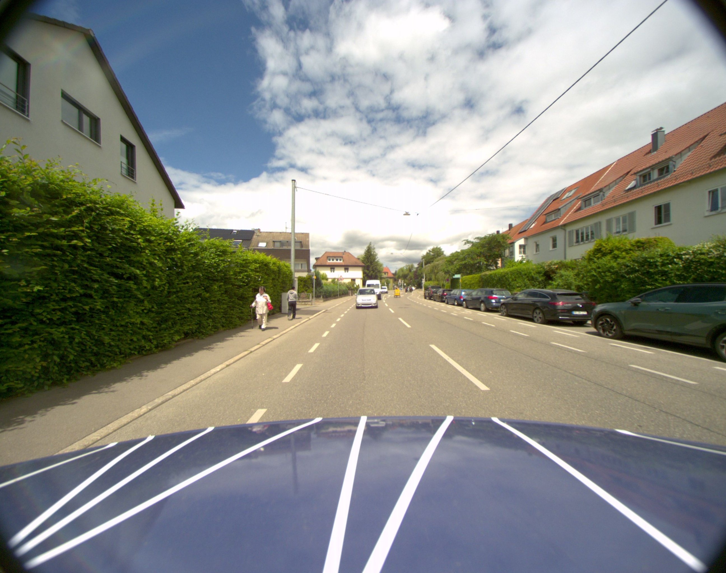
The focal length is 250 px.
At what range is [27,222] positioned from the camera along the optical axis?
125 inches

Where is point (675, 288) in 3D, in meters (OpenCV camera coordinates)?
(10.83, -0.04, 8.87)

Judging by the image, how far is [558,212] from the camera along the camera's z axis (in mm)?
29178

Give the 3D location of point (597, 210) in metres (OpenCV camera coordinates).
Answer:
(19.74, -6.65, 21.59)

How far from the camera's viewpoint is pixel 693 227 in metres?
15.3

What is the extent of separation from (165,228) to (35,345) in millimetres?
3445

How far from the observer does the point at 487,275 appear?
79.4ft

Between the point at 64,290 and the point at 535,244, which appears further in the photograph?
the point at 535,244

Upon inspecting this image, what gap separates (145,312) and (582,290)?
20.2 m

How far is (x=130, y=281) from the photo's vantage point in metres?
4.70

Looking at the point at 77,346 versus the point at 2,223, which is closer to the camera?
the point at 2,223

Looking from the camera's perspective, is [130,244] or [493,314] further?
[493,314]

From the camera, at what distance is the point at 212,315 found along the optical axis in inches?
312

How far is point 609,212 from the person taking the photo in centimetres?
2080

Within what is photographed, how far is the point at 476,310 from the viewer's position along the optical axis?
17010 millimetres

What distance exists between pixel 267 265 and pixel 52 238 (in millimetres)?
8573

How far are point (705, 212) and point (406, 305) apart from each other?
61.1 ft

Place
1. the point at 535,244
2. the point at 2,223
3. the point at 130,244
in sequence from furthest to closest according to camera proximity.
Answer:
the point at 535,244 > the point at 130,244 > the point at 2,223

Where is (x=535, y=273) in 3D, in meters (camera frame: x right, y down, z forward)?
(12.90, -1.16, 19.16)

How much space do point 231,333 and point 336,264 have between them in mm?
53552

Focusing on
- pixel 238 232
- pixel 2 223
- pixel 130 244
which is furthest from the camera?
pixel 238 232

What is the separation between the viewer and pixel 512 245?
33.0 metres

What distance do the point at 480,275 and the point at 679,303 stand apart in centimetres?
2094
